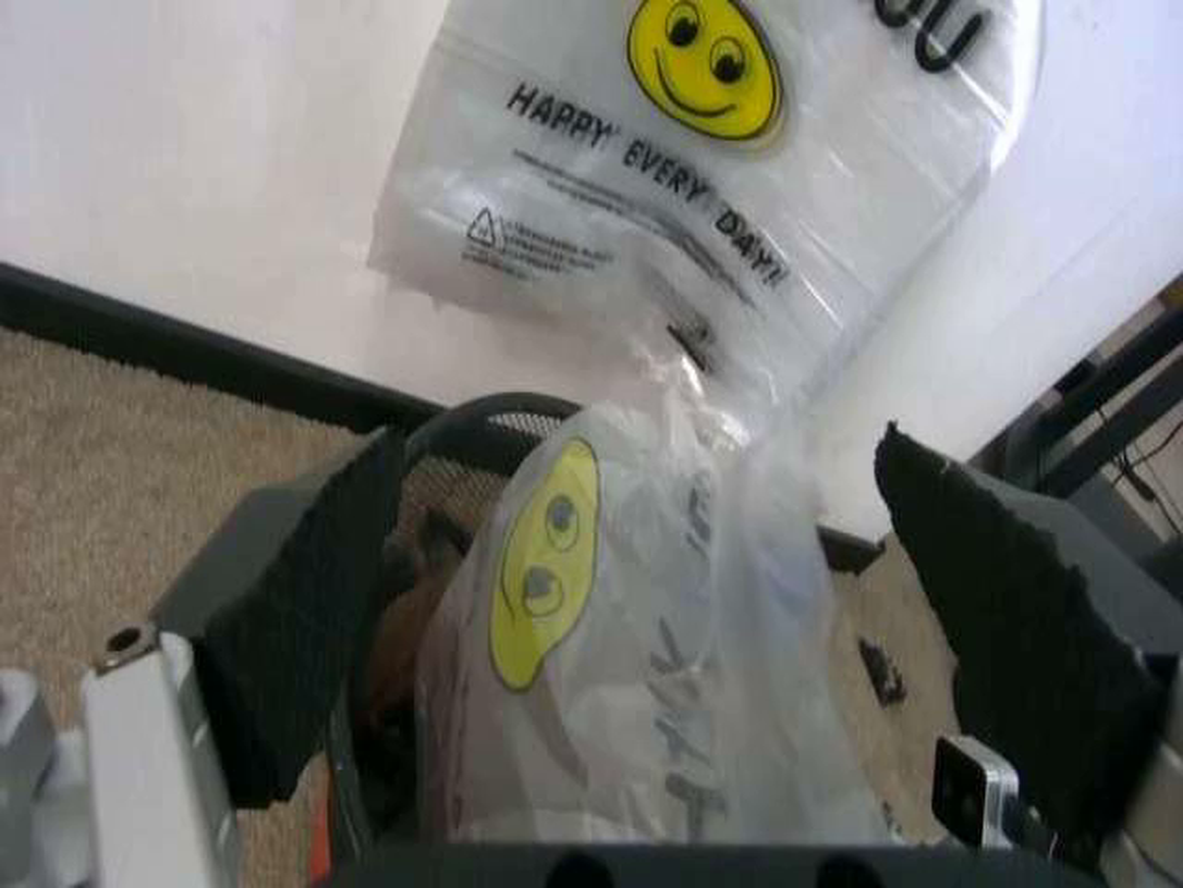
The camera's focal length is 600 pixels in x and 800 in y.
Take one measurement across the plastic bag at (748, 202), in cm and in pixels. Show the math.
True span ≈ 33.9 cm
Edge pixels: (381, 202), (965, 202)
Span in the image = 965 − 381 = 584 px
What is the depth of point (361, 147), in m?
0.412
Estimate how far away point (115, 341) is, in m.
0.483
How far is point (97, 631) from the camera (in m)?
0.409
